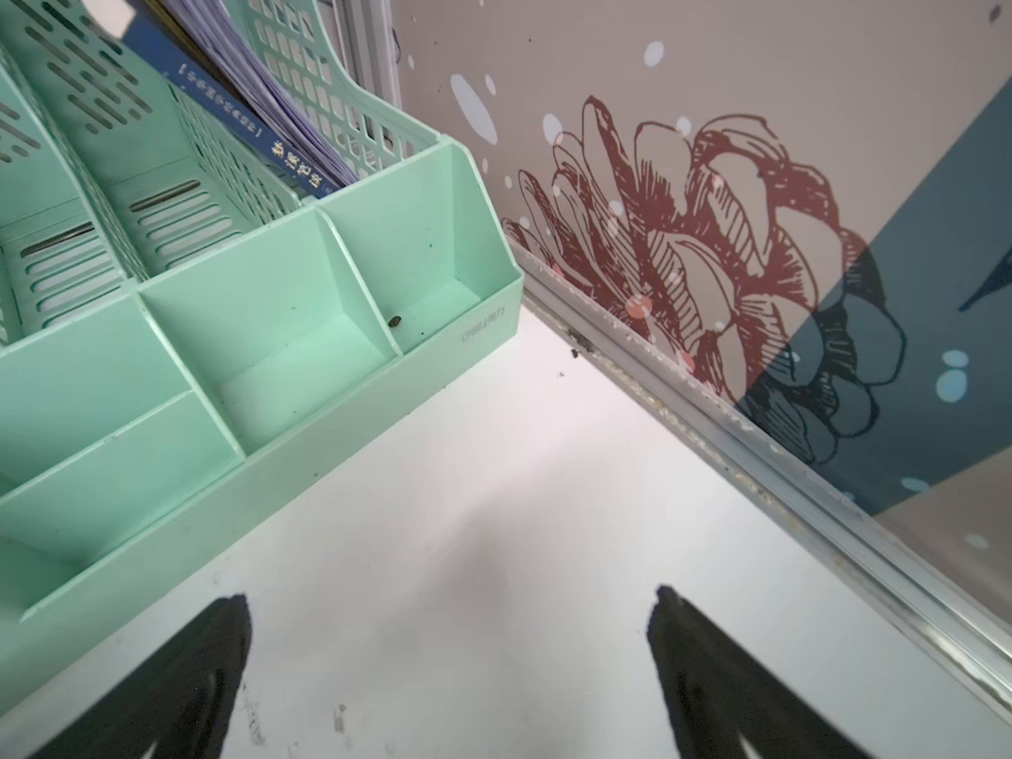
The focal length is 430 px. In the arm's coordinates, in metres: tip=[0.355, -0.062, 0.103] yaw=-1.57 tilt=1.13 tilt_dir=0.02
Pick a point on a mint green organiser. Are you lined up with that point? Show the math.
Mint green organiser: pixel (121, 351)
Going straight down, the gripper lands at: (455, 668)
Offset right in the image ≈ -0.135 m
Offset up in the image ≈ 0.094 m
Image right, in the arm's axes = (cos(yaw), sin(yaw)) = (cos(-1.57), sin(-1.57)) = (0.001, -1.000)
Image up, in the arm's axes = (-sin(yaw), cos(yaw)) = (1.000, 0.001)
Move = offset right · image right + offset up · image up = -0.135 · (0.001, -1.000) + 0.094 · (1.000, 0.001) = (0.094, 0.135) m
Goal = tip + move = (0.355, -0.062) + (0.094, 0.135) = (0.449, 0.073) m
Length of the move = √(0.094² + 0.135²) = 0.165 m
Lined up (within 0.02 m)? 0.165 ≥ 0.02, so no
